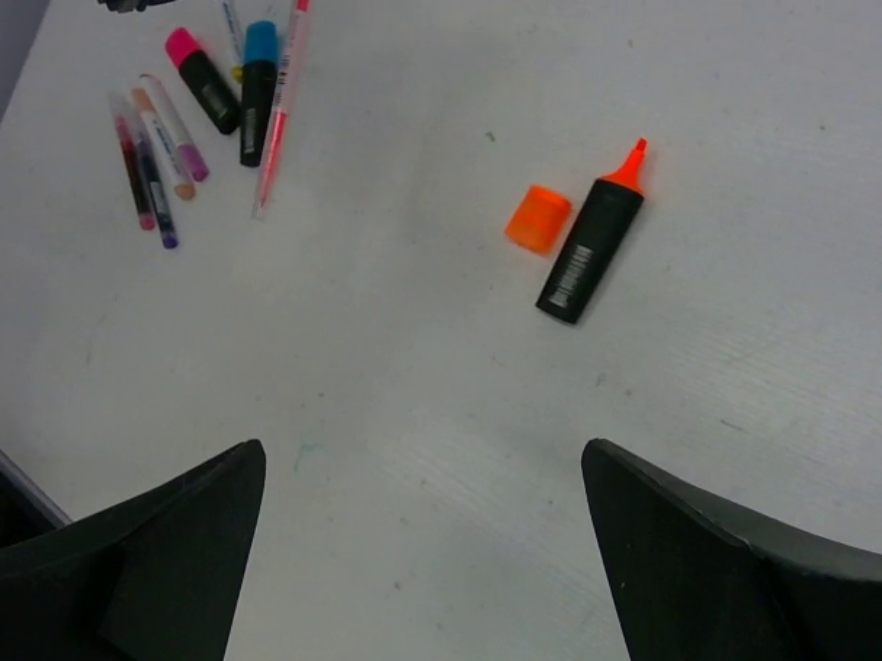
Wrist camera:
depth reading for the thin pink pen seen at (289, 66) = 0.412 meters
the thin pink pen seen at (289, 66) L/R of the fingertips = left
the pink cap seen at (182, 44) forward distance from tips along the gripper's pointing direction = 0.387 meters
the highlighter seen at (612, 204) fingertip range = 0.192 meters
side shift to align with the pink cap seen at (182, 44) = 0.191 meters left
